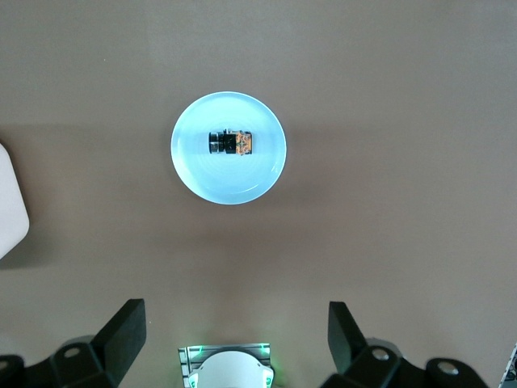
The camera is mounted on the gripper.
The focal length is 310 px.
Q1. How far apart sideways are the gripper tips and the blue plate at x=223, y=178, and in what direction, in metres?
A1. 0.049m to the left

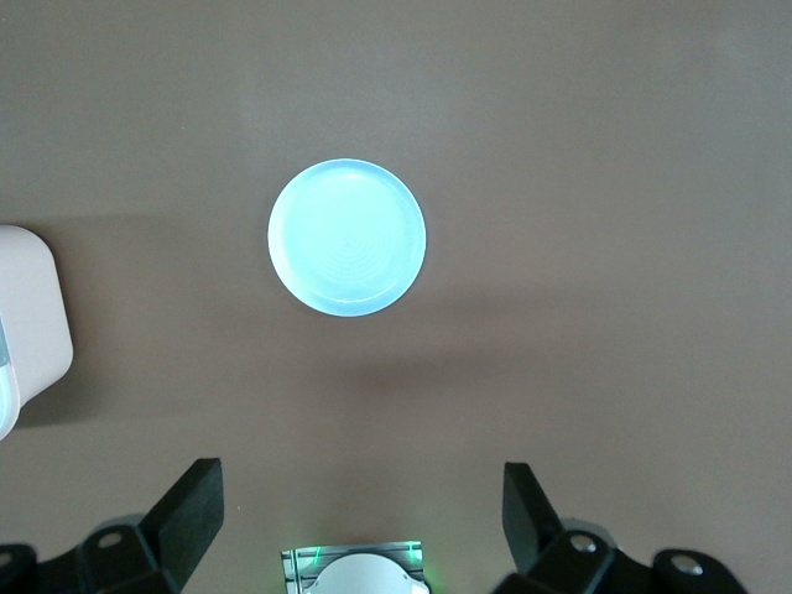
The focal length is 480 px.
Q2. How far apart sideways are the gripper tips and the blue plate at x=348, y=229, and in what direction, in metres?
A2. 0.046m to the left

